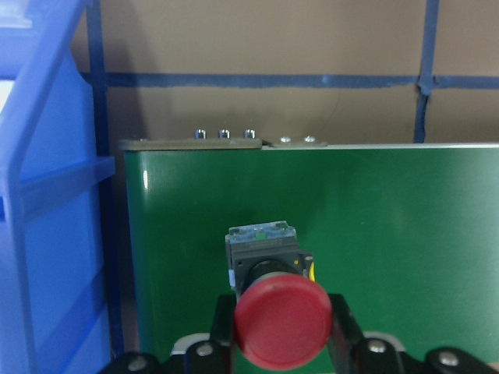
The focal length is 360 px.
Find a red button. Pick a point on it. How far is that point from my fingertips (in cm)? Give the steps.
Where the fingertips would meet: pixel (279, 317), depth ≈ 16.0 cm
Red button: pixel (283, 315), depth ≈ 13.6 cm
Forward = object depth - fingertip depth = 13.6 - 16.0 = -2.4 cm
Right of the fingertips ≈ 0.0 cm
Down from the fingertips ≈ -0.9 cm
Total distance = √(forward² + right² + down²) = √((-2.4)² + 0.0² + (-0.9)²) = 2.6 cm
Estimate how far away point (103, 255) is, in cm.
27.5
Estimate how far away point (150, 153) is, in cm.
20.1
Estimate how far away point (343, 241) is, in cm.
22.0
